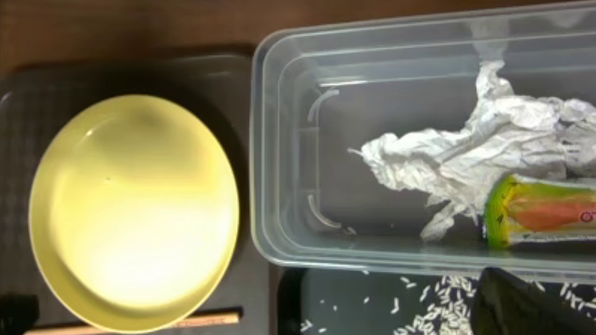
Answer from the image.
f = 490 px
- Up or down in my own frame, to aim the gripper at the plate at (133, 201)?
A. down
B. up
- A.
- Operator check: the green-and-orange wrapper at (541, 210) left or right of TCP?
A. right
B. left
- A.
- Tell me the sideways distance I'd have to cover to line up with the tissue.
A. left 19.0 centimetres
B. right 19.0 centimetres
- B.
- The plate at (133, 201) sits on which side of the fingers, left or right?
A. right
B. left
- B.
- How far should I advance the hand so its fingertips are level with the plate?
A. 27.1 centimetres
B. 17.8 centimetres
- A.
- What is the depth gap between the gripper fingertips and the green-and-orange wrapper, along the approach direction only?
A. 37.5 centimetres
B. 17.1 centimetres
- B.
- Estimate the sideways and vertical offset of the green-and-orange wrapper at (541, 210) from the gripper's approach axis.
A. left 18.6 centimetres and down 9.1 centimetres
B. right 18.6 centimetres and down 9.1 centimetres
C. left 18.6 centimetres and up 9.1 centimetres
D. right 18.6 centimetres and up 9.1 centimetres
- B.
